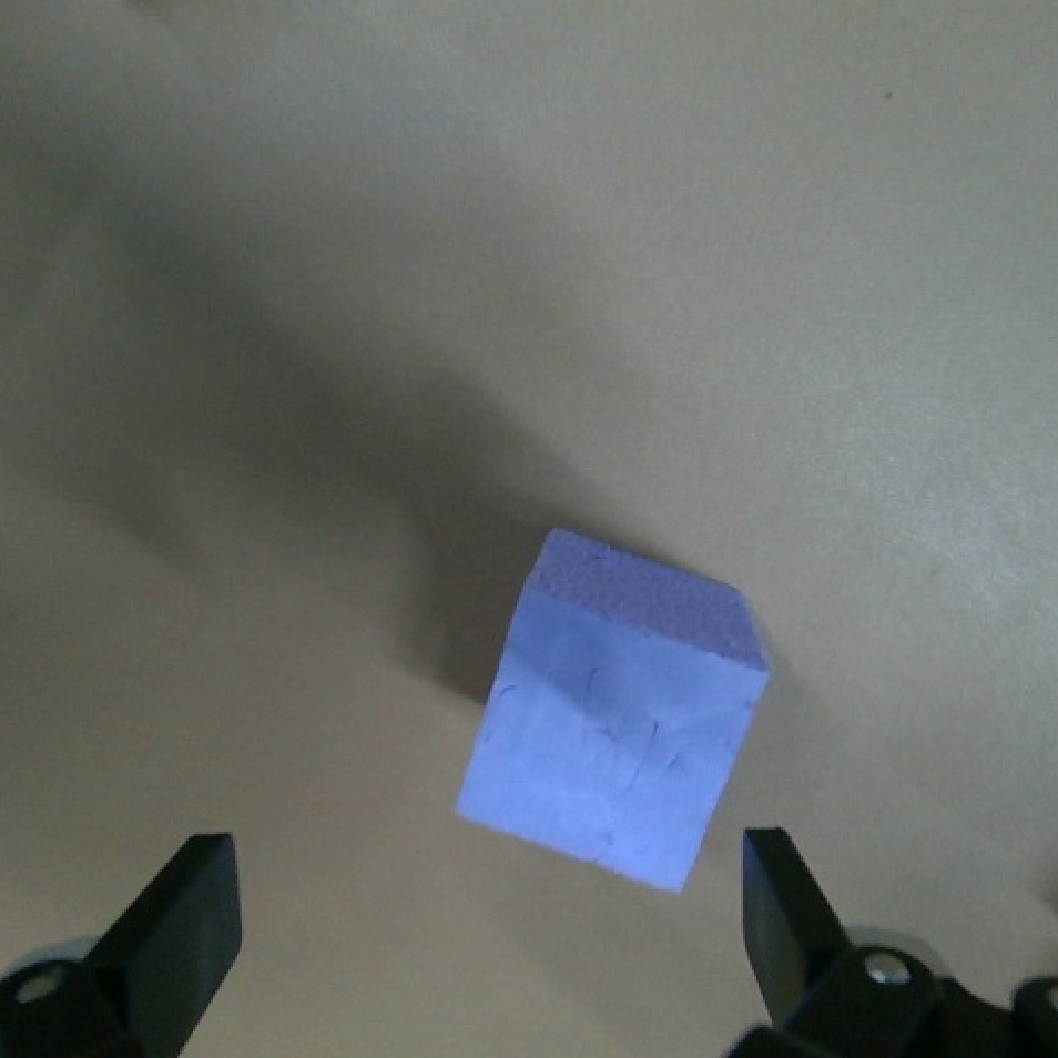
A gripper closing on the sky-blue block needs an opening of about 5.6 centimeters.
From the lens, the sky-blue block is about 19.1 centimeters away.
